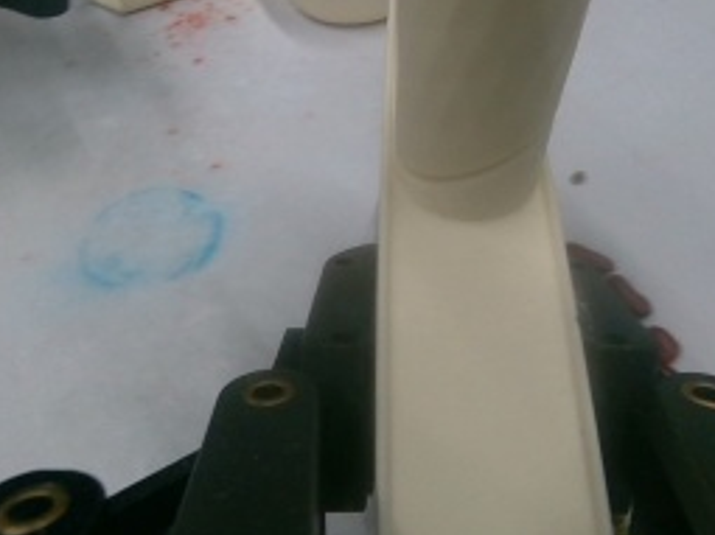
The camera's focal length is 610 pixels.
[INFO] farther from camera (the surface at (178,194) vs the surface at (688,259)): The surface at (178,194).
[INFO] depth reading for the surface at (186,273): 0.202 meters.
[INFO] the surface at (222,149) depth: 0.235 meters.
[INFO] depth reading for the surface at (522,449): 0.071 meters.
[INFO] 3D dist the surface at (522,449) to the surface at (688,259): 0.140 meters.
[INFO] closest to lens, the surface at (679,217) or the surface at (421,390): The surface at (421,390).
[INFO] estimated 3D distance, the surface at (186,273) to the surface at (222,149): 0.057 meters.
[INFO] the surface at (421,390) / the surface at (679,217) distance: 0.154 meters.
